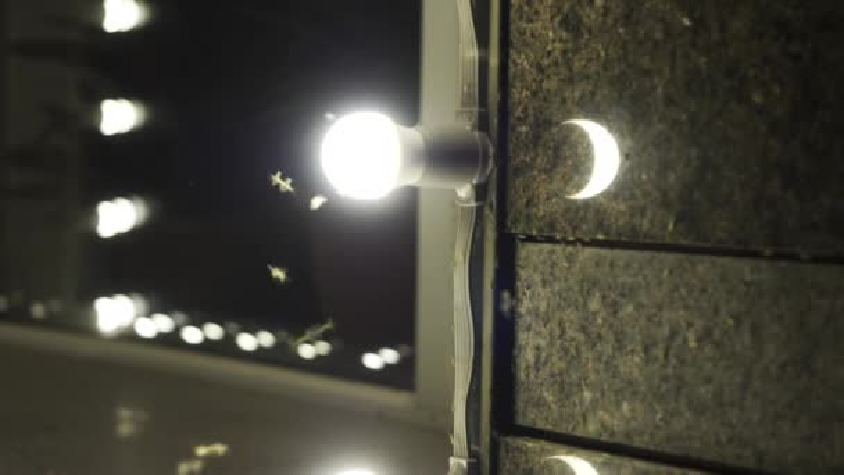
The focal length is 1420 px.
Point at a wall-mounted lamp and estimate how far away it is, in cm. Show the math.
Location: (400, 156)
Endpoints: (321, 154), (492, 160)
Size in pixels = sqrt((492 - 321)^2 + (160 - 154)^2) = 171 px
Real size: about 9.3 cm
Depth = focal length * real size / size in pixels = 1420 * 9.3 / 171 = 77.2 cm
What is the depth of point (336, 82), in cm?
105.8
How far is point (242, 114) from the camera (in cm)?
112.9
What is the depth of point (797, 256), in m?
0.704
